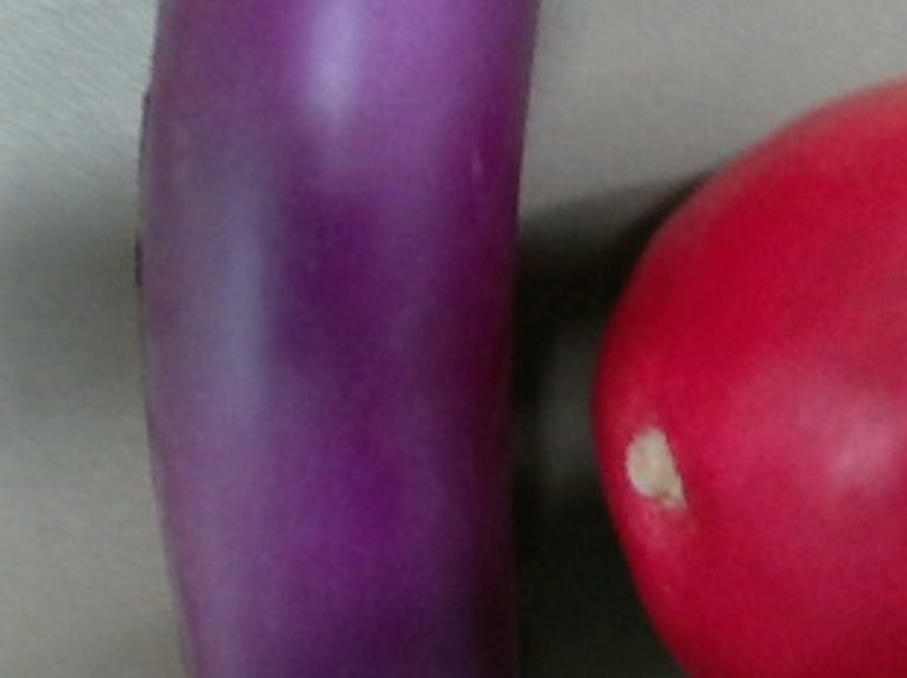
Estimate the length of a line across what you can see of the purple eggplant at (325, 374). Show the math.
True size ≈ 3.7 cm
Endpoints: (146, 368), (507, 382)
Size in the image = sqrt((507 - 146)^2 + (382 - 368)^2) = 361 px
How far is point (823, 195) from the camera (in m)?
0.11
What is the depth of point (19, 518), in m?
0.15
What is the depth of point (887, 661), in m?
0.11
